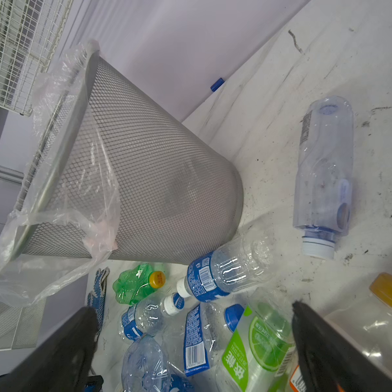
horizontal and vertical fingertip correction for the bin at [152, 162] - 4.1 centimeters to the left; 0.0 centimeters up.
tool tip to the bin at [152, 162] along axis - 17.5 centimeters.
